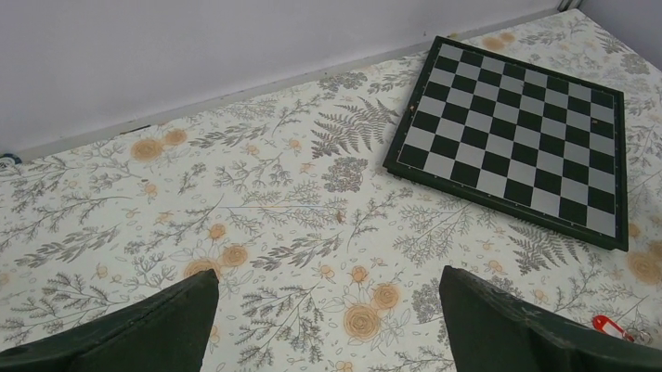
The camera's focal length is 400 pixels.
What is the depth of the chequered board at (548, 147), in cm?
55.2
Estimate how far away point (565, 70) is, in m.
0.692
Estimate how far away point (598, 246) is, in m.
0.498
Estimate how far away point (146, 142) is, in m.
0.531
